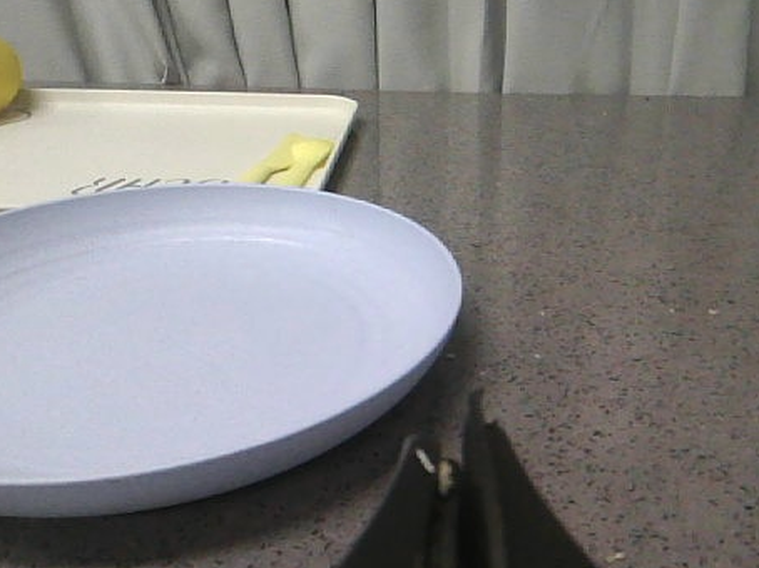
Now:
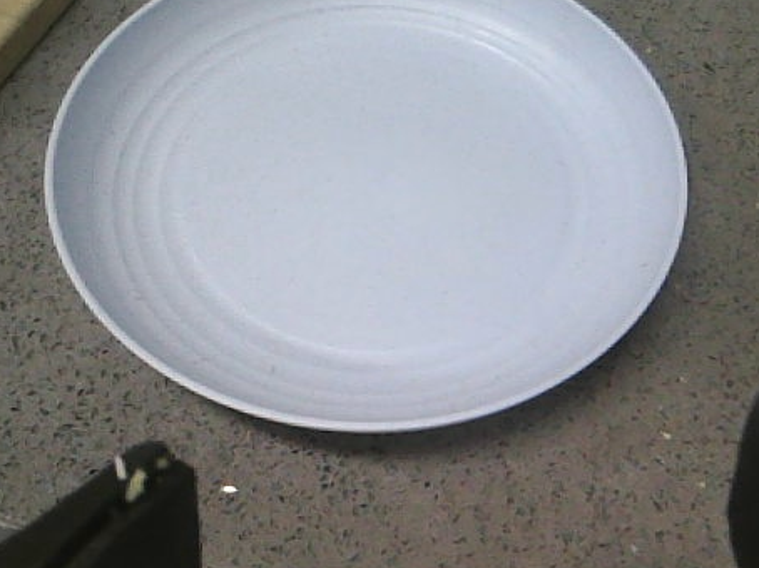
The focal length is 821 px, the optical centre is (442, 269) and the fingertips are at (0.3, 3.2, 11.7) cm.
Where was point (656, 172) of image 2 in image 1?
[442, 296]
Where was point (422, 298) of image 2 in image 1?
[216, 420]
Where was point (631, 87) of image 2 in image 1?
[409, 243]
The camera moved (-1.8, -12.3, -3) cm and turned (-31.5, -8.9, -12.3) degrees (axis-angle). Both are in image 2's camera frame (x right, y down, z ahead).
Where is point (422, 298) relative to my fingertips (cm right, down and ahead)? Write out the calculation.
Same point in image 1: (216, 420)
Lens distortion: small
Without the rotation = (216, 420) rotated by (31.5, 8.9, 12.3) degrees = (363, -84)
Parallax in y = -84 − 298 = -382 px
Pixels from centre = -84 − 269 = -353 px
Depth = (focal length × move down − pixels from centre × move ahead) / parallax = (821 × (-12.3) − (-353) × (-3)) / (-382) = (-10098.3 − 1059) / (-382) = -11157.3 / (-382) = 29.2 cm
Right of the camera = (x − centre x) × depth / focal length = (422 − 442) × 29.2 / 821 = -0.7 cm
Down from the camera = (y − centre y) × depth / focal length = (298 − 269) × 29.2 / 821 = 1.0 cm
Offset = (right, down, depth) − fingertips = (-0.7, 1.0, 29.2) − (0.3, 3.2, 11.7) = (-1.0, -2.2, 17.5) cm
Between the fingers? no
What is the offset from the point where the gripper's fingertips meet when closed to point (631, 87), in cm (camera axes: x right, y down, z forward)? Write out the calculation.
Same point in image 1: (409, 243)
Lens distortion: small
Without the rotation = (409, 243) rotated by (31.5, 8.9, 12.3) degrees = (610, -262)
Parallax in y = -262 − 87 = -349 px
Pixels from centre = -262 − 269 = -531 px
Depth = (focal length × move down − pixels from centre × move ahead) / parallax = (821 × (-12.3) − (-531) × (-3)) / (-349) = (-10098.3 − 1593) / (-349) = -11691.3 / (-349) = 33.5 cm
Right of the camera = (x − centre x) × depth / focal length = (631 − 442) × 33.5 / 821 = 7.7 cm
Down from the camera = (y − centre y) × depth / focal length = (87 − 269) × 33.5 / 821 = -7.4 cm
Offset = (right, down, depth) − fingertips = (7.7, -7.4, 33.5) − (0.3, 3.2, 11.7) = (7.4, -10.6, 21.8) cm
Between the fingers? no
